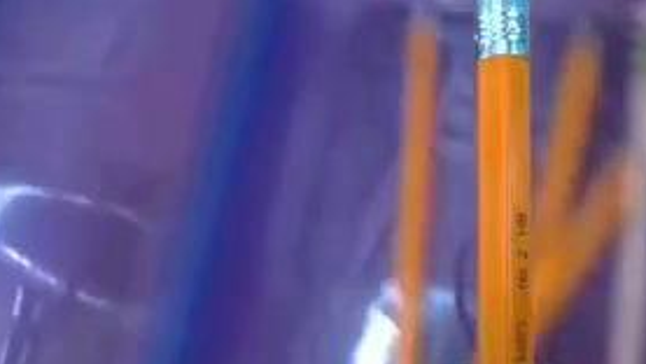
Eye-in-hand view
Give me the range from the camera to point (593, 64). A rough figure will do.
22 cm
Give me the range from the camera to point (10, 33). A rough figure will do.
29 cm
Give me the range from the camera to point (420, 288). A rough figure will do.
22 cm
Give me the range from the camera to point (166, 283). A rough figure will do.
24 cm
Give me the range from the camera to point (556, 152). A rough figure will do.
21 cm
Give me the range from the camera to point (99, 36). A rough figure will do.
28 cm
